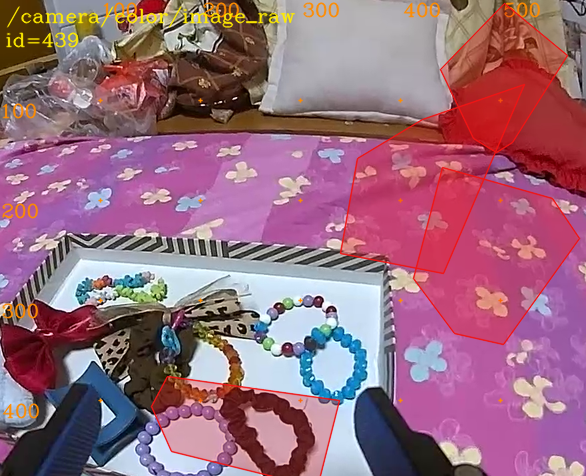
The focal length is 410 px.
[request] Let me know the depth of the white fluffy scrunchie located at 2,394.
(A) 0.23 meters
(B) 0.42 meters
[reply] (A)
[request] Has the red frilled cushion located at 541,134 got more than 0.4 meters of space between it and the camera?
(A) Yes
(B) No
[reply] (A)
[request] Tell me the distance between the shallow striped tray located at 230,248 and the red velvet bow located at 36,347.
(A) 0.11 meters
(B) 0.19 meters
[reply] (B)
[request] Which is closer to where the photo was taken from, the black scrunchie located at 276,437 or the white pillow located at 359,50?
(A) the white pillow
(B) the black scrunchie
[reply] (B)
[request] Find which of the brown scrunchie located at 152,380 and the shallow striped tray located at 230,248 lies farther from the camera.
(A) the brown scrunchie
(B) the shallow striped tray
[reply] (B)
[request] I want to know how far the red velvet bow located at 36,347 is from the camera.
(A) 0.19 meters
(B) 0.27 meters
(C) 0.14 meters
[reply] (B)
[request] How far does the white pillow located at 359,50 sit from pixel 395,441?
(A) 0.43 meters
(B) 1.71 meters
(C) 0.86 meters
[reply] (C)
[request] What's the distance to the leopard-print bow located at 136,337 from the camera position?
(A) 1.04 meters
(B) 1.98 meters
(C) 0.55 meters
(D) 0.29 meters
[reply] (D)
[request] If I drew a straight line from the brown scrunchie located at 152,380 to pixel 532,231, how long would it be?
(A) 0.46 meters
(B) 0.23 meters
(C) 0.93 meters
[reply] (A)
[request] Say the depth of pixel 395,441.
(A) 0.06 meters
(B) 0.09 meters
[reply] (B)
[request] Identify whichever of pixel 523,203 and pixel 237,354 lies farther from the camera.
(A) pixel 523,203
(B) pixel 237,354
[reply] (A)
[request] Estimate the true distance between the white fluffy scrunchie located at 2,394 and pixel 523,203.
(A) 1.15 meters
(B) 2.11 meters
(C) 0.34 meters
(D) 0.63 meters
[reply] (D)
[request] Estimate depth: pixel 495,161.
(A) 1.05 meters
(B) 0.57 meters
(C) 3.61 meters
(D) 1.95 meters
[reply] (B)
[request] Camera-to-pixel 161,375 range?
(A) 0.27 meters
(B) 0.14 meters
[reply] (A)
